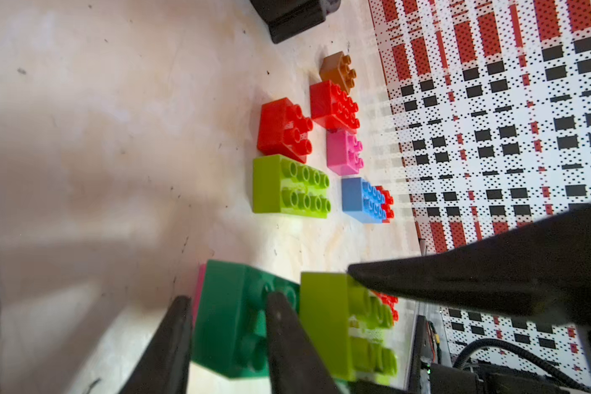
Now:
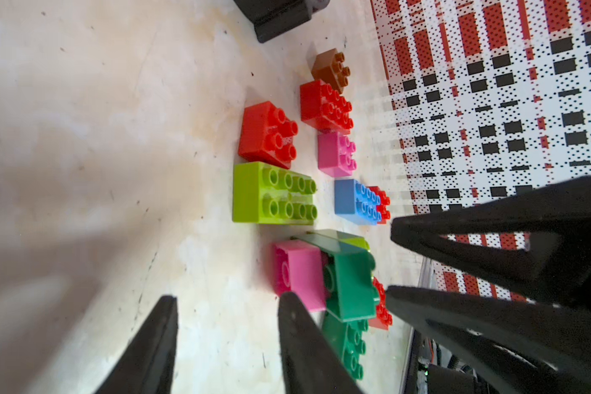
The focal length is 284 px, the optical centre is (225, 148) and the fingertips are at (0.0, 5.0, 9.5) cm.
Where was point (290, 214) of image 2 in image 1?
[307, 205]
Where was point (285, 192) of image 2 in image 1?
[302, 185]
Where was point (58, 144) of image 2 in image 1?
[103, 130]
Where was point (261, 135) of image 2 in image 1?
[280, 129]
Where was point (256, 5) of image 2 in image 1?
[271, 7]
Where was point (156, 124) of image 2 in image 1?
[185, 116]
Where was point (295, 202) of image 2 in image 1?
[312, 195]
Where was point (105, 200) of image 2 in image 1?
[144, 185]
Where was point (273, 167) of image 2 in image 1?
[291, 160]
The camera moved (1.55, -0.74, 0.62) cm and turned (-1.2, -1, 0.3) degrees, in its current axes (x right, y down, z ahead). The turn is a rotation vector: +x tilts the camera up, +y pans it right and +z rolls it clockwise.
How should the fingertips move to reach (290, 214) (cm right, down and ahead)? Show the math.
Same point in image 1: (307, 205)
Lens distortion: small
Corrected for the turn = (307, 205) rotated by (1.2, 1, -0.3) degrees = (312, 199)
Disparity in x = 312 - 290 = 22 px
Pixels from centre = 312 - 225 = 87 px
Depth = (focal length * move right - pixels from centre * move ahead) / disparity = (284 * 1.55 - 87 * 0.62) / 22 = (440.2 - 53.94) / 22 = 386.26 / 22 = 17.6 cm
Right of the camera ~ 3.9 cm
Down from the camera ~ 3.8 cm
From the fingertips = (right, down, depth) - fingertips = (3.9, 3.8, 17.6) - (0.0, 5.0, 9.5) = (3.9, -1.2, 8.1) cm
If I closed now, would that point be between the fingertips? no
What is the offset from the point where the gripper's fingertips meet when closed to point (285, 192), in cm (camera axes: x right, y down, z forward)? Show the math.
Same point in image 1: (302, 185)
Lens distortion: small
Corrected for the turn = (302, 185) rotated by (1.2, 1, -0.3) degrees = (307, 179)
Disparity in x = 307 - 285 = 22 px
Pixels from centre = 307 - 225 = 82 px
Depth = (focal length * move right - pixels from centre * move ahead) / disparity = (284 * 1.55 - 82 * 0.62) / 22 = (440.2 - 50.84) / 22 = 389.36 / 22 = 17.7 cm
Right of the camera = (x - centre x) * depth / focal length = (285 - 225) * 17.7 / 284 = 3.7 cm
Down from the camera = (y - centre y) * depth / focal length = (192 - 148) * 17.7 / 284 = 2.7 cm
From the fingertips = (right, down, depth) - fingertips = (3.7, 2.7, 17.7) - (0.0, 5.0, 9.5) = (3.7, -2.3, 8.2) cm
If I closed now, would that point be between the fingertips? no
